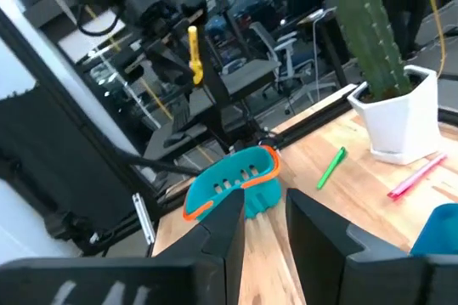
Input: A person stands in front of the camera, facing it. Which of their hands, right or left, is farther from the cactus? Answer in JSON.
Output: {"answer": "right"}
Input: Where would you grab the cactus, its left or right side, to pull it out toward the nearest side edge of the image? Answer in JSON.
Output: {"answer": "right"}
